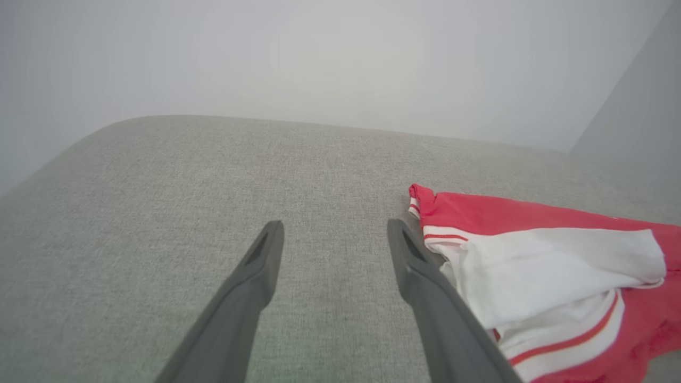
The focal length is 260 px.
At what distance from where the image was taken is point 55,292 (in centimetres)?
15.4

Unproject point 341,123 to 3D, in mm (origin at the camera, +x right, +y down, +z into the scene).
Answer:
(3, -137, 604)

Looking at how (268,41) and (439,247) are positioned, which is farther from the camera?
(268,41)

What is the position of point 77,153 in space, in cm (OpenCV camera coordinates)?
(-30.3, -3.3, 28.8)

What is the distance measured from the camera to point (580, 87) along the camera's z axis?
0.573 metres

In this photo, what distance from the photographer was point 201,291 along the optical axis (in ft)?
0.535

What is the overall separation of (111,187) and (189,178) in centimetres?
6.9

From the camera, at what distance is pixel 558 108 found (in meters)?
0.604

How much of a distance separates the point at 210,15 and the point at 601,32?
30.32 inches

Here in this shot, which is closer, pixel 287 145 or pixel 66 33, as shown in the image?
pixel 287 145

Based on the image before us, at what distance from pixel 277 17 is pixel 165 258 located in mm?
462

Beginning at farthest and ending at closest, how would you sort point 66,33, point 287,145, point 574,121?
1. point 574,121
2. point 66,33
3. point 287,145

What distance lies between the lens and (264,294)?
80mm

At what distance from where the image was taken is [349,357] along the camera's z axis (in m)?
0.143

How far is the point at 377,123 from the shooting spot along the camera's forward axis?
0.607 m

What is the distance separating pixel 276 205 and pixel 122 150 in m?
0.213

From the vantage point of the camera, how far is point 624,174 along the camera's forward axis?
366 mm

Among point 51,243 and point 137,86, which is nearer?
point 51,243

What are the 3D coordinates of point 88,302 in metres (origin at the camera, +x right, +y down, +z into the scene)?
(-0.154, 0.074, 0.151)

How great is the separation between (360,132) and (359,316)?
10.87 inches

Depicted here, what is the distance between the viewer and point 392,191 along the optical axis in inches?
10.15

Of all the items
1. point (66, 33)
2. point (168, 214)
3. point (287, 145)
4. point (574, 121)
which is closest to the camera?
point (168, 214)

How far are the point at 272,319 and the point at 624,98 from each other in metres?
0.853
